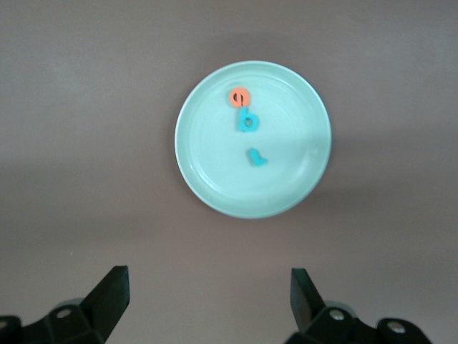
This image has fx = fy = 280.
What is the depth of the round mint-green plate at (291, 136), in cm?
35.3
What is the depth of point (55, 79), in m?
0.347
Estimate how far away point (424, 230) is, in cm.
41.7
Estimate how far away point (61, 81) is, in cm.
34.8
